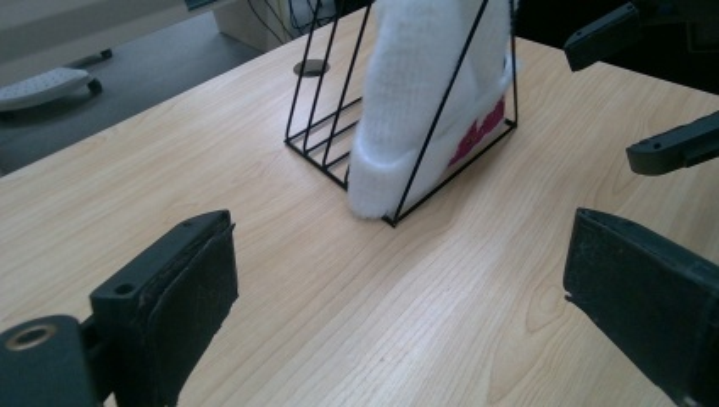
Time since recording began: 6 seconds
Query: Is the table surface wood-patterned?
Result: Yes, it has a light wood grain.
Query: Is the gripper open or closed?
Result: The gripper is open.
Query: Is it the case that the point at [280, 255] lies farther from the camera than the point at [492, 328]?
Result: Yes.
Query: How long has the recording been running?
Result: 6 seconds
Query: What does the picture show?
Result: A black gripper is over a light wooden table, with a fuzzy white item with a dark pink pattern in a black wire holder ahead of it.
